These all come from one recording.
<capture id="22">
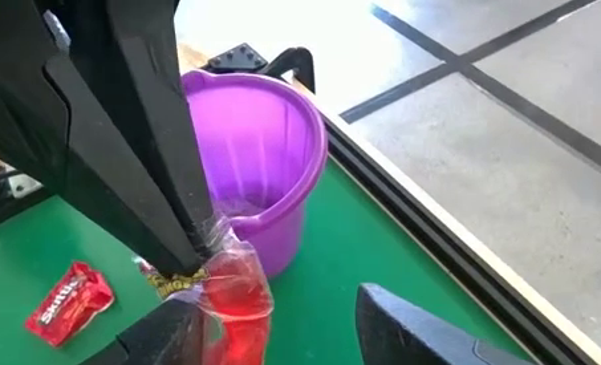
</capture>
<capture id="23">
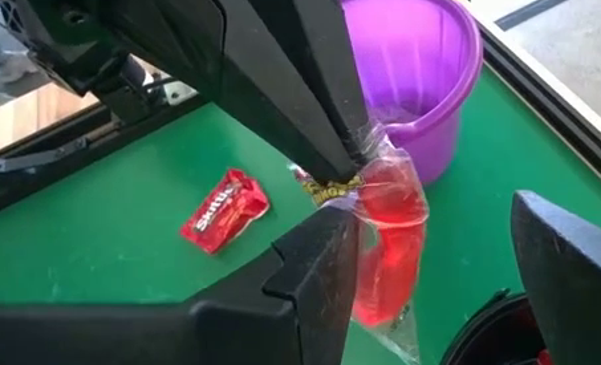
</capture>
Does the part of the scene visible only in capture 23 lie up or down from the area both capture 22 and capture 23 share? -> down
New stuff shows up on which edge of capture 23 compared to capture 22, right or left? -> left
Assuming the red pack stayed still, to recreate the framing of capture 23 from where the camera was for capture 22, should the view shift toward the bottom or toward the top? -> toward the bottom
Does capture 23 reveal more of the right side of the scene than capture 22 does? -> no
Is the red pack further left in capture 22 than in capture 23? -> yes
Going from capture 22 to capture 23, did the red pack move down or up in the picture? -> up
